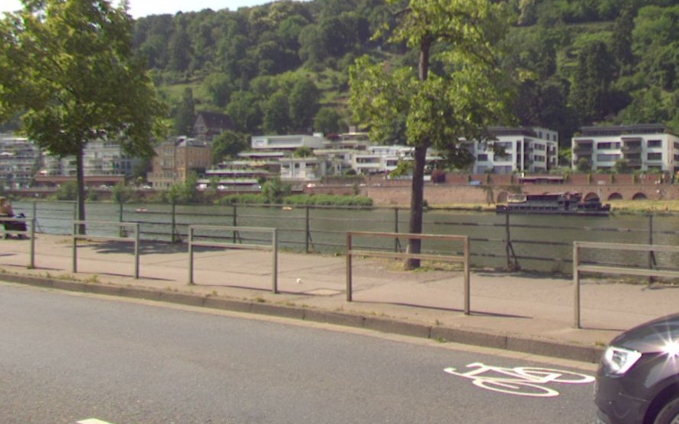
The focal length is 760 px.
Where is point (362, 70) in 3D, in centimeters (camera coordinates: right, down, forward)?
(47, -269, 1492)

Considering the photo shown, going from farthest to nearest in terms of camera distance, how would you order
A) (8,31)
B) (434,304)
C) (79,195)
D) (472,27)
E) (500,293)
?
(79,195) → (8,31) → (472,27) → (500,293) → (434,304)

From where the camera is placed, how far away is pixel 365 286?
13276 millimetres

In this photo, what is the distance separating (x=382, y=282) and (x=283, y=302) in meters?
2.50

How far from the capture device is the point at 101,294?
13.2 meters

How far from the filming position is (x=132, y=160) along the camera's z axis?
23.4 metres

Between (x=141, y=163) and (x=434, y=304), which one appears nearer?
(x=434, y=304)

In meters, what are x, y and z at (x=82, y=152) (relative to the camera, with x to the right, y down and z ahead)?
(-7.02, -1.62, 22.31)

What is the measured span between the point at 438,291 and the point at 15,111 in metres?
13.5

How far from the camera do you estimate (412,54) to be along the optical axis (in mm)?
13269

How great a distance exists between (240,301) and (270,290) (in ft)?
3.91

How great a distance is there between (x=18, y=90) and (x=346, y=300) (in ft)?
44.5

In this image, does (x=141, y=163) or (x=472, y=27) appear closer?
(x=472, y=27)

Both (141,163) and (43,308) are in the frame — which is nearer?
(43,308)

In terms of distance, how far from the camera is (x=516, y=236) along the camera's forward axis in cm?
1302

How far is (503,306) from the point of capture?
10.6 m

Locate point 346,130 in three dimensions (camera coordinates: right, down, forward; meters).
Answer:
(0.17, -1.48, 14.42)

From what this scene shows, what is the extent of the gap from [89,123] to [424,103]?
13277 millimetres

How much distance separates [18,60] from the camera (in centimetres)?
2014

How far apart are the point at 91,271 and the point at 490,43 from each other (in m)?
9.69

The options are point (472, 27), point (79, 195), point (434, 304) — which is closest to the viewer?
point (434, 304)

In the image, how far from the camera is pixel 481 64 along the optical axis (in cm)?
1417

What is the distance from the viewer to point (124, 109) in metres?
21.9
